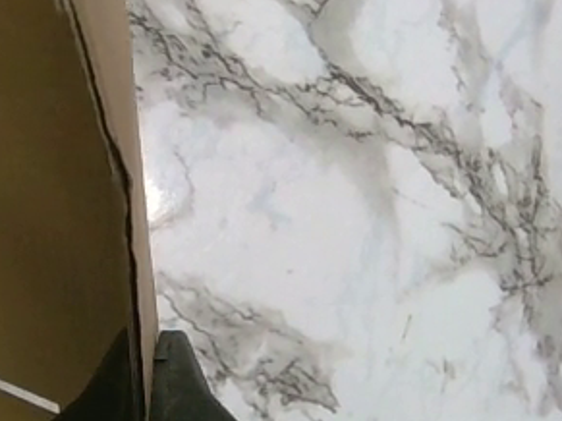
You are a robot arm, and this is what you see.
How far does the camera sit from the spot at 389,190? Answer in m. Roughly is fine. roughly 0.32 m
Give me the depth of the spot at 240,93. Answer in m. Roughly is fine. roughly 0.27 m
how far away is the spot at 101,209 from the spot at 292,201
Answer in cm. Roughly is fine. roughly 16 cm
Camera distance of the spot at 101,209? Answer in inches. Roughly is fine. roughly 6 in
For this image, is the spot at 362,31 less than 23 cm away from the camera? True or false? false
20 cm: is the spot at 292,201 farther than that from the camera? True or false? true
